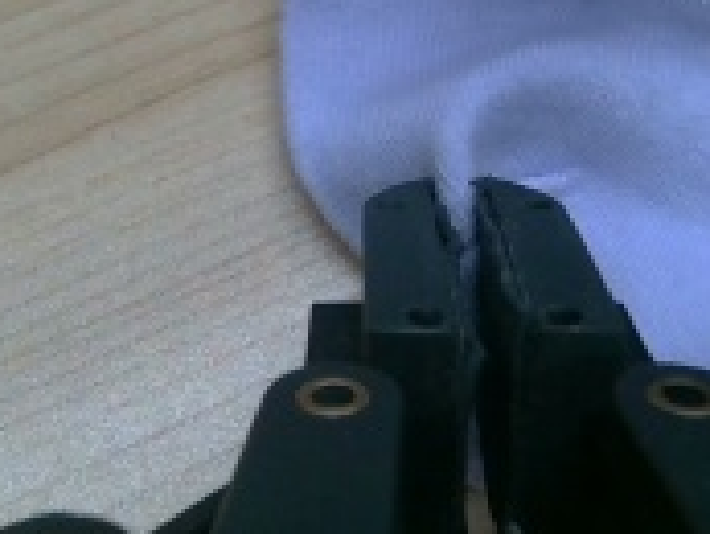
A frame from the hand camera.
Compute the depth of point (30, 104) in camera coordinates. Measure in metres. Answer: 0.124 m
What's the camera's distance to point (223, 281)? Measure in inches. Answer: 4.6 in
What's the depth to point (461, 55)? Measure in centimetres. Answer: 11.1 cm
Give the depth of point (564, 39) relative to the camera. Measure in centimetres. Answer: 11.1 cm
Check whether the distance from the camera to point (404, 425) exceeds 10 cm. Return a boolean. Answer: false
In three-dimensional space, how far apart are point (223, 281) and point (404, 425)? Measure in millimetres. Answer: 54 mm
